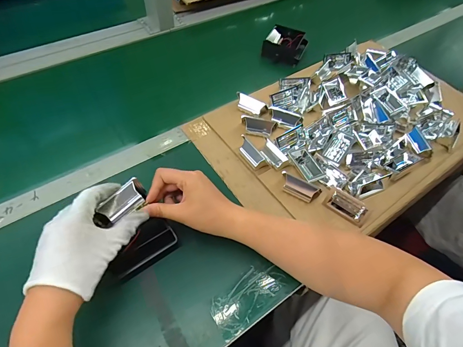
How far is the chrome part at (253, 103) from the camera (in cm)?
54.6
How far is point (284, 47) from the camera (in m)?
0.672
